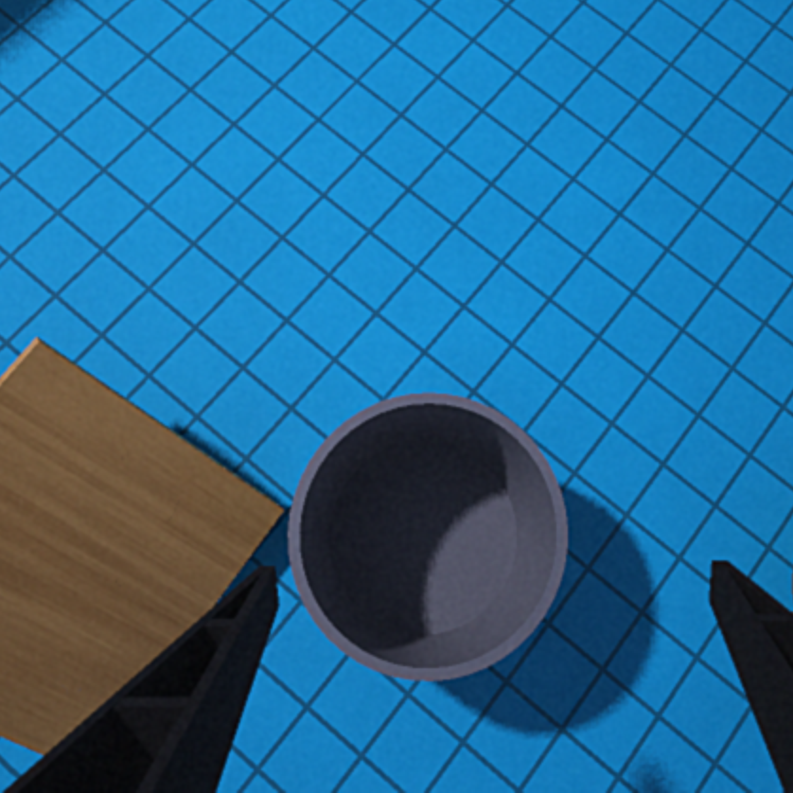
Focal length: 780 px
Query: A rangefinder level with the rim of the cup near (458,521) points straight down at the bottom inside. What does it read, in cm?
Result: 6.5
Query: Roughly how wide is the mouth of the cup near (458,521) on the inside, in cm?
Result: 8.7
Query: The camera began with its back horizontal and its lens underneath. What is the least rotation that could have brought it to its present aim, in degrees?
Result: 11
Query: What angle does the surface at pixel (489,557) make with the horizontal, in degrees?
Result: 0
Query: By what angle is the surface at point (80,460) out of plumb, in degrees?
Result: 59
